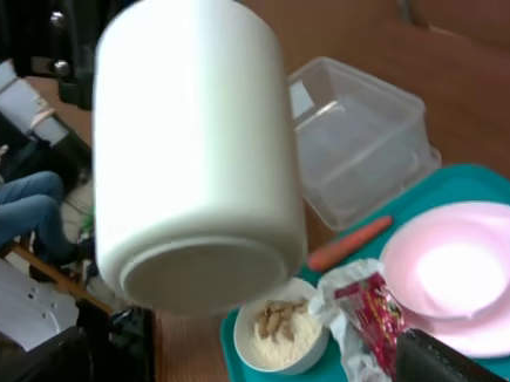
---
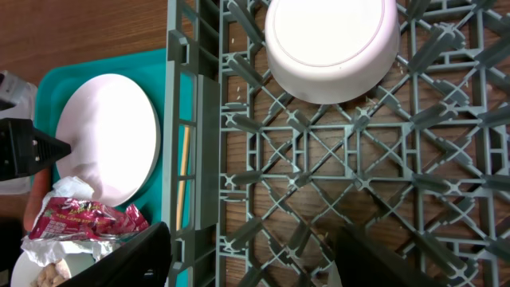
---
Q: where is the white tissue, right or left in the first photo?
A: Right.
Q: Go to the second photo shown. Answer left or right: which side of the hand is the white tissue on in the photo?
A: Left.
